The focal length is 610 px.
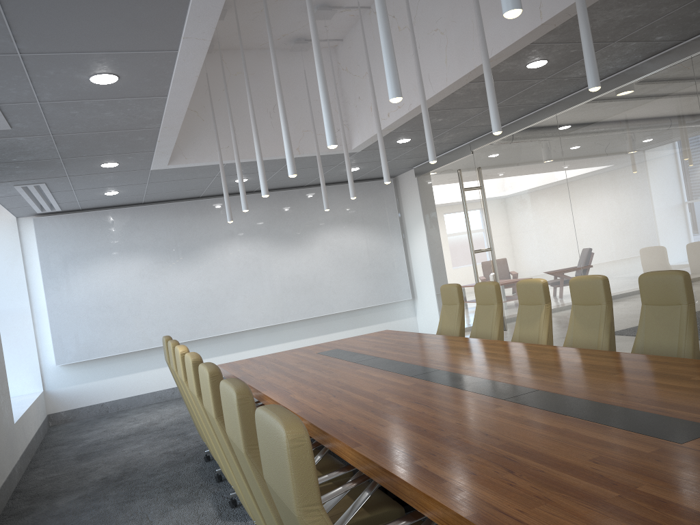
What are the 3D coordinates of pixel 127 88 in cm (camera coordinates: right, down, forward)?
(-177, -139, 483)

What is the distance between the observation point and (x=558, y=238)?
8.22 meters

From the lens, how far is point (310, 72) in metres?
8.65

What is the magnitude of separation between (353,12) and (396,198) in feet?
17.4

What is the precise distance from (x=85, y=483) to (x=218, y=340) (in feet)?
15.7

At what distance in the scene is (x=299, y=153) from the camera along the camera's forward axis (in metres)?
8.51

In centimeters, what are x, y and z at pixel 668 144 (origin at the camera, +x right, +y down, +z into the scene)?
(338, -125, 642)

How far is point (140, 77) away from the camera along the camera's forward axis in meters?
4.64

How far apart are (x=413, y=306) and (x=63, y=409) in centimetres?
674

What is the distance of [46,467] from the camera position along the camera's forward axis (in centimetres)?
733

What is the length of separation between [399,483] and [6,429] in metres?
5.86

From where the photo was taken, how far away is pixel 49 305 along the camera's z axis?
996cm

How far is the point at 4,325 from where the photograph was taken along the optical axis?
9856 mm

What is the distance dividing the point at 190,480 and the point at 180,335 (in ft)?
16.5

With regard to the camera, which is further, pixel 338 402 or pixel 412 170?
pixel 412 170

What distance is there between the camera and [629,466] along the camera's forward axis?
2.31m

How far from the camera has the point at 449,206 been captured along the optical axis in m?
10.7

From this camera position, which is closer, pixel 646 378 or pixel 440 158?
pixel 646 378

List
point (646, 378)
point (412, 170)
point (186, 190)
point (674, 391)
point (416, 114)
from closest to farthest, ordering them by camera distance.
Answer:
point (674, 391), point (646, 378), point (416, 114), point (186, 190), point (412, 170)

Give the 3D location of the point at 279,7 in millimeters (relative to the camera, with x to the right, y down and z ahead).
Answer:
(-841, -3028, 7208)

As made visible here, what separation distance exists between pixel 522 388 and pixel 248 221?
26.8ft

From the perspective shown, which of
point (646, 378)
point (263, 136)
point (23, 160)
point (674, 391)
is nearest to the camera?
point (674, 391)

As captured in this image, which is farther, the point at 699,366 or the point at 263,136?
the point at 263,136
